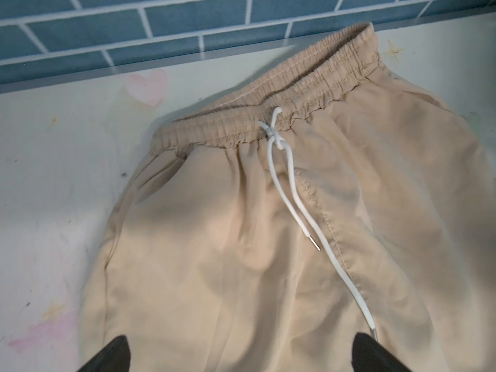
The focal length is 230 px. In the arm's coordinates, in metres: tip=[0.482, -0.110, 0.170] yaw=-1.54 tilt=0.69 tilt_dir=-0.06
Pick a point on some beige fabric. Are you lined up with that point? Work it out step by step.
Beige fabric: pixel (231, 306)
Spot straight below the gripper: (226, 296)
Offset right in the image ~ 0.006 m
Offset up in the image ~ -0.009 m
Image right, in the arm's axes = (cos(yaw), sin(yaw)) = (cos(-1.54), sin(-1.54)) = (0.031, -1.000)
Image up, in the arm's axes = (-sin(yaw), cos(yaw)) = (1.000, 0.031)
Move = offset right * image right + offset up * image up = 0.006 * (0.031, -1.000) + (-0.009) * (1.000, 0.031) = (-0.009, -0.006) m
Target = tip + move = (0.482, -0.110) + (-0.009, -0.006) = (0.473, -0.116) m
Length of the move = sqrt((-0.009)**2 + (-0.006)**2) = 0.011 m
Lined up (within 0.02 m)? 0.011 < 0.02, so yes
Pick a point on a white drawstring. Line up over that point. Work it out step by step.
White drawstring: pixel (274, 136)
Spot straight below the gripper: (226, 296)
Offset right in the image ~ 0.054 m
Offset up in the image ~ 0.167 m
Image right, in the arm's axes = (cos(yaw), sin(yaw)) = (cos(-1.54), sin(-1.54)) = (0.031, -1.000)
Image up, in the arm's axes = (-sin(yaw), cos(yaw)) = (1.000, 0.031)
Move = offset right * image right + offset up * image up = 0.054 * (0.031, -1.000) + 0.167 * (1.000, 0.031) = (0.169, -0.049) m
Target = tip + move = (0.482, -0.110) + (0.169, -0.049) = (0.651, -0.159) m
Length of the move = sqrt(0.169**2 + (-0.049)**2) = 0.176 m
Lined up before moving (within 0.02 m)? 0.176 >= 0.02, so no
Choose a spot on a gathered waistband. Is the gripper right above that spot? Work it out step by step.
Gathered waistband: pixel (310, 80)
Spot straight below the gripper: (226, 296)
Offset right in the image ~ 0.109 m
Offset up in the image ~ 0.254 m
Image right, in the arm's axes = (cos(yaw), sin(yaw)) = (cos(-1.54), sin(-1.54)) = (0.031, -1.000)
Image up, in the arm's axes = (-sin(yaw), cos(yaw)) = (1.000, 0.031)
Move = offset right * image right + offset up * image up = 0.109 * (0.031, -1.000) + 0.254 * (1.000, 0.031) = (0.257, -0.101) m
Target = tip + move = (0.482, -0.110) + (0.257, -0.101) = (0.739, -0.211) m
Length of the move = sqrt(0.257**2 + (-0.101)**2) = 0.276 m
Lined up (within 0.02 m)? 0.276 >= 0.02, so no
